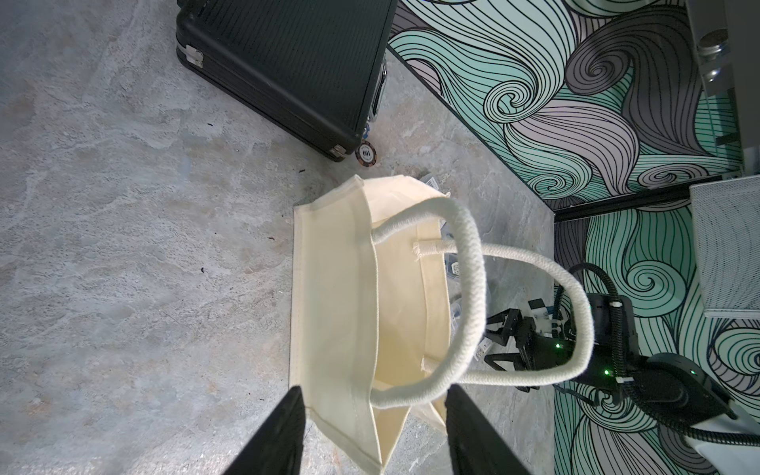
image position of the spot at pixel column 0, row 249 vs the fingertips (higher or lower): higher
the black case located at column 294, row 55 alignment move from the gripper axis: 3.7 in to the left, 5.2 in up
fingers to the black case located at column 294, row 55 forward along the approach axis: 12.2 in
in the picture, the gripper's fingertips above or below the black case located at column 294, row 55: below
